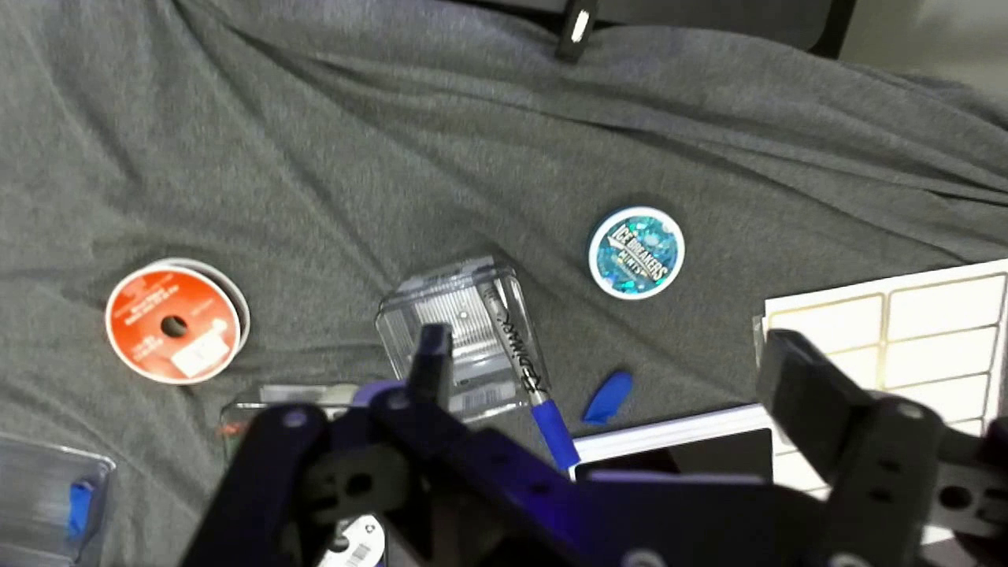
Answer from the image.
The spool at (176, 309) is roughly 4.1 in across.
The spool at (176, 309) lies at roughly 18.3 in from the camera.
